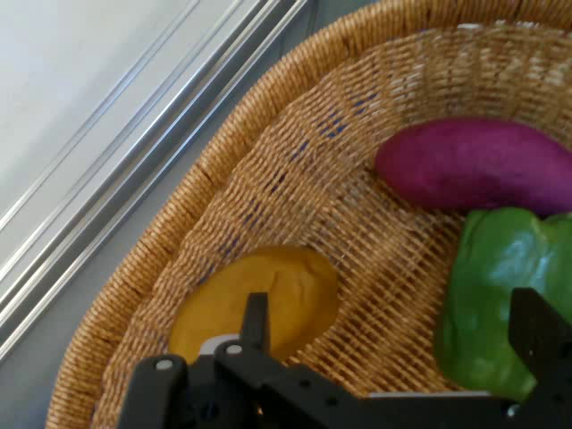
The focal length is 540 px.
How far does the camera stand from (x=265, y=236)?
0.306 m

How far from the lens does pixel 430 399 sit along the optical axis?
0.110m

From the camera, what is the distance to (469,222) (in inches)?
9.41

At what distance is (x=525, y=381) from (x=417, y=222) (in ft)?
0.355

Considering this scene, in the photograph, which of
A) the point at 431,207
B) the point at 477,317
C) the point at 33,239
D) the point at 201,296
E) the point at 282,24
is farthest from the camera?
the point at 282,24

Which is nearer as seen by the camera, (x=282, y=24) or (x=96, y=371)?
(x=96, y=371)

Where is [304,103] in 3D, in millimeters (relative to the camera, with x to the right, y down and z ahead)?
(10, -59, 289)

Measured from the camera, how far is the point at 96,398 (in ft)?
0.873

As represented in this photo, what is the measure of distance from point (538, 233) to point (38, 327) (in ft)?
1.205

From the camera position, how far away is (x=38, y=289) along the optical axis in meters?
0.391

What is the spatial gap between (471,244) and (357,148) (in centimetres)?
10.3

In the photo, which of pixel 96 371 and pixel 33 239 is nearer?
pixel 96 371

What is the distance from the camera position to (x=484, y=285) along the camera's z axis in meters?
0.225

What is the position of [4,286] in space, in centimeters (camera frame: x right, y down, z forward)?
(-19.5, 5.0, 37.8)

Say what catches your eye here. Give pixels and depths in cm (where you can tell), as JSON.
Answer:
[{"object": "purple sweet potato", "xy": [479, 165], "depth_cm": 25.8}, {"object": "orange-yellow vegetable", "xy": [299, 291], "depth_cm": 25.7}, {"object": "green bell pepper", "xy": [505, 295]}]

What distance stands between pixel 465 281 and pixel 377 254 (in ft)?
0.261

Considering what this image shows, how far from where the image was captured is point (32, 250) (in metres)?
0.385

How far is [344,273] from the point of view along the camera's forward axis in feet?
1.009
